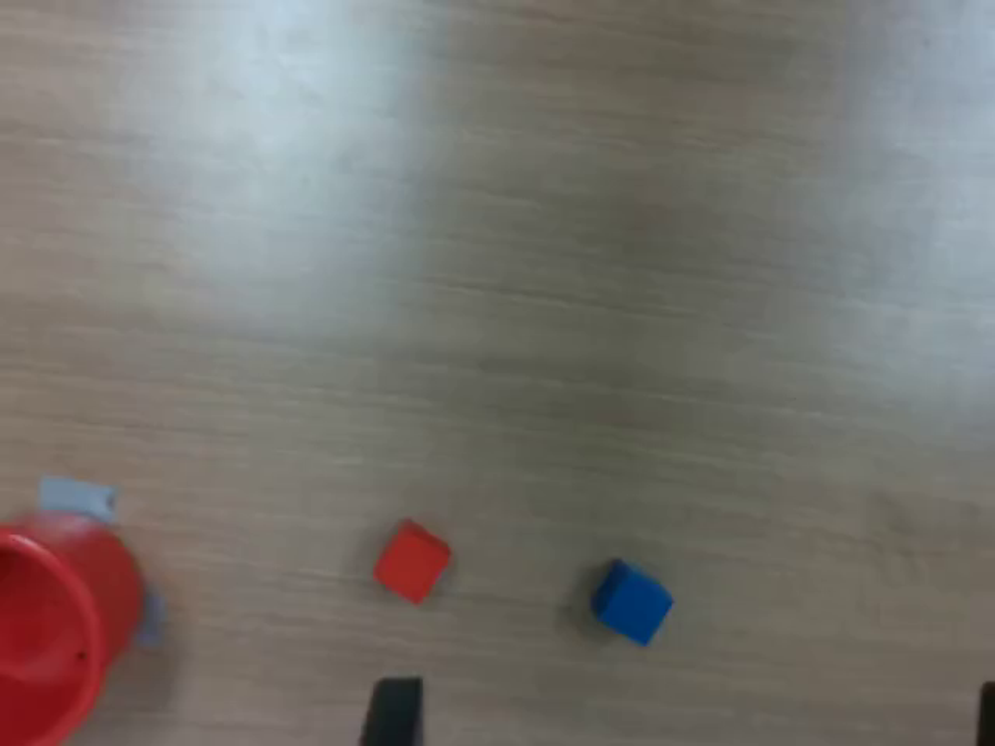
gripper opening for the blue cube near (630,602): 3.0 cm
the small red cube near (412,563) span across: 2.7 cm
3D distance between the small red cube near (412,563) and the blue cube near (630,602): 9.8 cm
